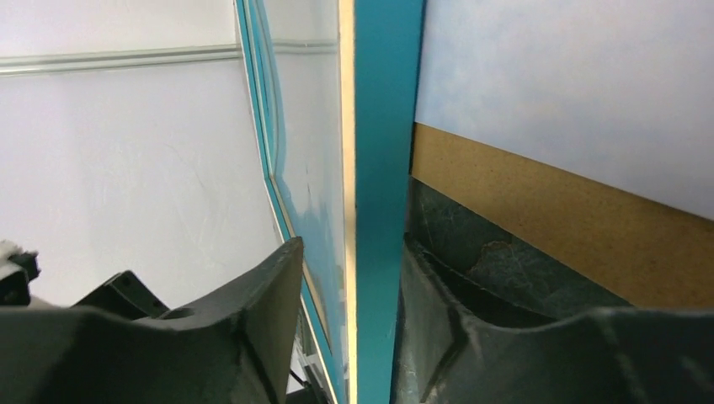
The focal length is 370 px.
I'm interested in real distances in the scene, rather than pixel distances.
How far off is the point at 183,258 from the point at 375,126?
2.814 ft

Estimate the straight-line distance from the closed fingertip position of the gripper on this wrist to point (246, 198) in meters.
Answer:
0.800

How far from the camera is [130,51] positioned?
838 millimetres

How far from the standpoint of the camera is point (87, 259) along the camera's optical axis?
795 millimetres

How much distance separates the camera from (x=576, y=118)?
0.065 meters

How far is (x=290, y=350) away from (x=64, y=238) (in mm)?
908

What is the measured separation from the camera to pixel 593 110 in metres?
0.062

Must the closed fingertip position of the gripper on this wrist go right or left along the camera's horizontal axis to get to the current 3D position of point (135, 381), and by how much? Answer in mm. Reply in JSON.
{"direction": "left", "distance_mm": 24}

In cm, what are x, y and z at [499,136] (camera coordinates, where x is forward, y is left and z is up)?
(8.4, -3.3, 1.5)

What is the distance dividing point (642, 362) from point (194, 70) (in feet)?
3.357

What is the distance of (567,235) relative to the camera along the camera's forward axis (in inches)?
2.83

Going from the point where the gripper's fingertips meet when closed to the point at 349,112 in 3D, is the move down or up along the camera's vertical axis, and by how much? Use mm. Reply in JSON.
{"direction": "up", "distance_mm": 44}

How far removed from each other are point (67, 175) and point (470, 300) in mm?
978

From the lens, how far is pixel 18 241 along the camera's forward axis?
2.500 ft

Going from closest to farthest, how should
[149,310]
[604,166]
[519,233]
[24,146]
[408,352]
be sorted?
1. [604,166]
2. [519,233]
3. [408,352]
4. [149,310]
5. [24,146]

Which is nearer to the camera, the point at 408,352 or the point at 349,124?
the point at 349,124

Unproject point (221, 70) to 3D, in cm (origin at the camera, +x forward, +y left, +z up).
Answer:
(91.5, 33.8, 33.6)

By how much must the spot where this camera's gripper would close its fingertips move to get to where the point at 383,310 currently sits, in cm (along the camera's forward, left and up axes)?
(0.8, -1.4, -3.0)

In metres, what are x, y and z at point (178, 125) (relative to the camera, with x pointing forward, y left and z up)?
(0.875, 0.425, 0.187)

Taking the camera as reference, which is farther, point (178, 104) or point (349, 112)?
point (178, 104)

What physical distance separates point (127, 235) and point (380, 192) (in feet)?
2.879

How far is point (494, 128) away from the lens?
8.4cm

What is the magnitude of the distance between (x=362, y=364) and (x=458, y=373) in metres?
0.119

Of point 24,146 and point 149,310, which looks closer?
point 149,310

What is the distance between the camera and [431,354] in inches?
3.57

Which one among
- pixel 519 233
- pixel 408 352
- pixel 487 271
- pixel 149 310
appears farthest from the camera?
pixel 149 310

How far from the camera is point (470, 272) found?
0.378ft
